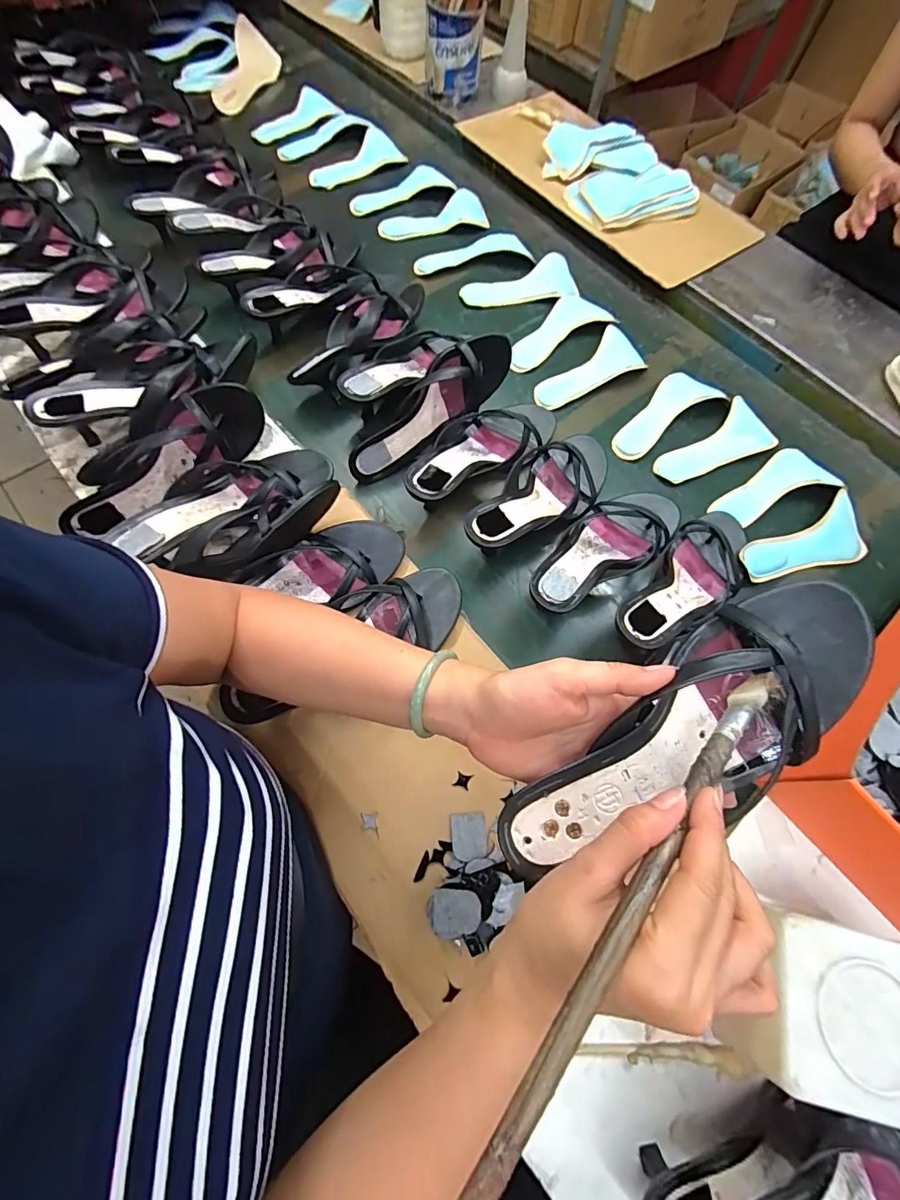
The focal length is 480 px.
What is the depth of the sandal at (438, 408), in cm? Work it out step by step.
Edges: (503, 336), (362, 484)
True span: about 24.6 cm
Apparent span = sqrt((503 - 362)^2 + (484 - 336)^2) = 204 px
Distance from the camera = focal length * true span / apparent span = 480 * 24.6 / 204 = 57.9 cm
